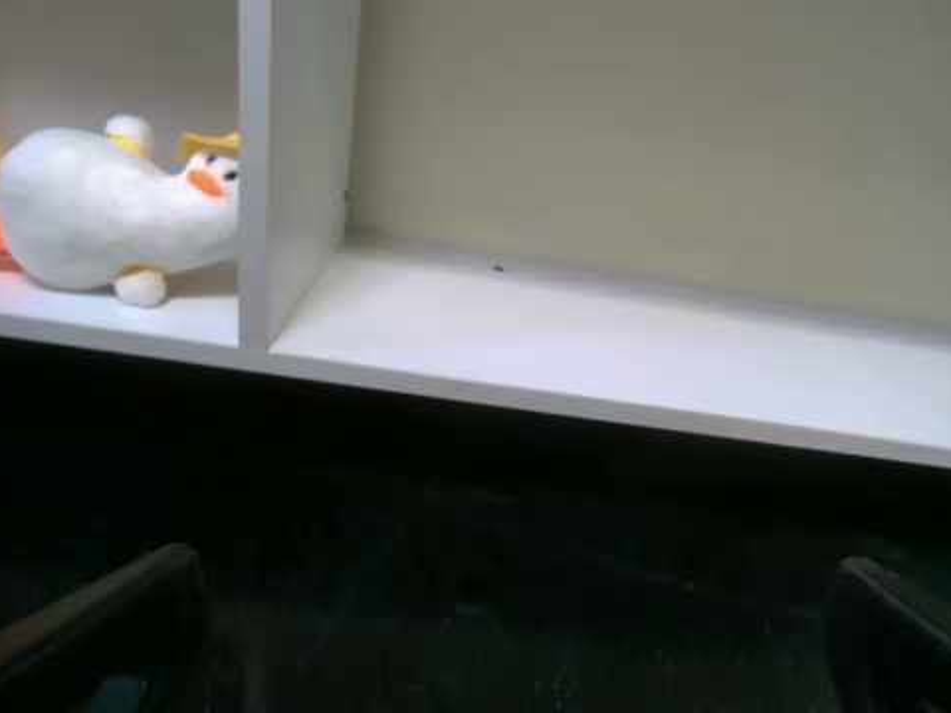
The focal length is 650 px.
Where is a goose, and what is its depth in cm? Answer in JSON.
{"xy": [105, 199], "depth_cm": 30.3}
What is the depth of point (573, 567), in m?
0.338
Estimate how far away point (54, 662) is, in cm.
6.7
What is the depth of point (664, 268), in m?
0.508
